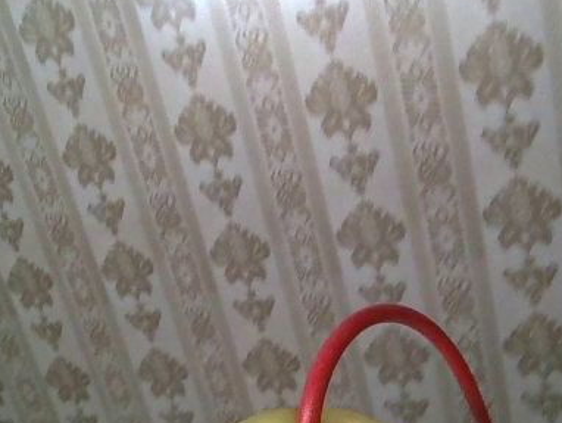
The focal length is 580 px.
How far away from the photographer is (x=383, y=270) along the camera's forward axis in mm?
568

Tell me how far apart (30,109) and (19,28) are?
84 mm

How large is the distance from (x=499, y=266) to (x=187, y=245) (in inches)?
12.60

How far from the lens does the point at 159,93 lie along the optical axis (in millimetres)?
581

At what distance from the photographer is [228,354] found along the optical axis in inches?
25.66

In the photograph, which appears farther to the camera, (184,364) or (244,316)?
(184,364)

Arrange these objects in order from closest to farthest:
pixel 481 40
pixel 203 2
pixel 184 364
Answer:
pixel 481 40 → pixel 203 2 → pixel 184 364

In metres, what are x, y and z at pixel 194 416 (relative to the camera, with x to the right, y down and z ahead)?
(-0.104, 0.247, 0.693)

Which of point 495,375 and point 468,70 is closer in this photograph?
point 468,70

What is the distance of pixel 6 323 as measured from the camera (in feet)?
2.414

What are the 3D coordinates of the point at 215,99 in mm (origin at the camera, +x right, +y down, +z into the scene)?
(-64, -109, 566)

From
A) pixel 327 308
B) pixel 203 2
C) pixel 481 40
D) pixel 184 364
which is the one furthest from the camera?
pixel 184 364

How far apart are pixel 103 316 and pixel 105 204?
0.465ft

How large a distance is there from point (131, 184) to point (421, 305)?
32.9cm

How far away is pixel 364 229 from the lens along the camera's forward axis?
561 millimetres

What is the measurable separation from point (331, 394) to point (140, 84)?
15.16 inches

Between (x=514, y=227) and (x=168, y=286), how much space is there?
0.370 metres

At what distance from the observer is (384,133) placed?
52.8 centimetres

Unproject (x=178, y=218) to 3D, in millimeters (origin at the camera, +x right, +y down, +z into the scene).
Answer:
(-109, 8, 618)

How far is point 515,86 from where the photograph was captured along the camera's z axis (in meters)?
0.483

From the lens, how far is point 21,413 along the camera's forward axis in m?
0.777

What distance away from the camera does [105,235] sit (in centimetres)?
65.2

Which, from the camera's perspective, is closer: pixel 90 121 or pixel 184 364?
pixel 90 121
